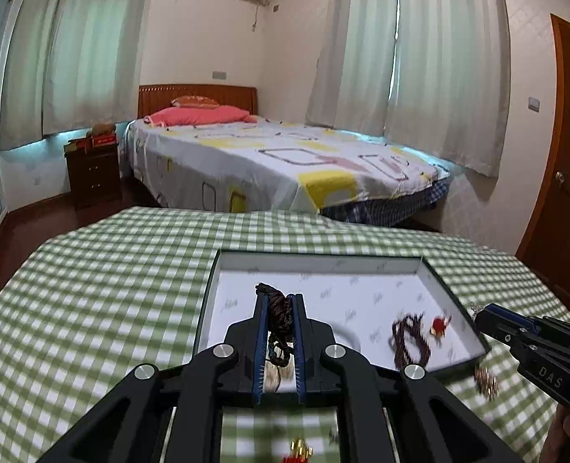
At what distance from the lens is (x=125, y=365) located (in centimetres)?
19.5

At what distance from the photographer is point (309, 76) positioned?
2.11 m

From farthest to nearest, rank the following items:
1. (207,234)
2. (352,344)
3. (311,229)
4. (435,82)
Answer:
(435,82) > (311,229) > (207,234) > (352,344)

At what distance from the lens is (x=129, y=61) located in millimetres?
1508

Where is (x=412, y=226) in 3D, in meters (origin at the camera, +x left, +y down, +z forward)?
(-0.957, -0.046, 1.743)

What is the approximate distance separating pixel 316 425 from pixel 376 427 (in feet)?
0.58

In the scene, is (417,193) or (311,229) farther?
(417,193)

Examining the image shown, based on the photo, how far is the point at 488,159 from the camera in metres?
1.19

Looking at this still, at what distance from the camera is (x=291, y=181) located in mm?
593

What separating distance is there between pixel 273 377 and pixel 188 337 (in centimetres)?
10.4

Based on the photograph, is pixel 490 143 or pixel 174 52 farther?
pixel 174 52

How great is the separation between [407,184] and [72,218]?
217.1 centimetres

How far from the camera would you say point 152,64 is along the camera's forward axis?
1.77 m

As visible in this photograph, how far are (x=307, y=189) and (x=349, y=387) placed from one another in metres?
0.55

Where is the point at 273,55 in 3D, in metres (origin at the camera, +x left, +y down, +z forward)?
(0.114, -1.951, 2.331)

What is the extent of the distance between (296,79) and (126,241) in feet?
8.01

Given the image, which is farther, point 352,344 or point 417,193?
point 417,193

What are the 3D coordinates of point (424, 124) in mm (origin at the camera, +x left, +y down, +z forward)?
(-955, -735, 1445)

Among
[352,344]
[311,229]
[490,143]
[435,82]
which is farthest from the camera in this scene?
[435,82]

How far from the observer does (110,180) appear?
65.36 inches

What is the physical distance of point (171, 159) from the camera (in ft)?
3.53

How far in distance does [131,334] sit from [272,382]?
6.49 inches

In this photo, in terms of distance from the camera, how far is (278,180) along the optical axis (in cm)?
61.9
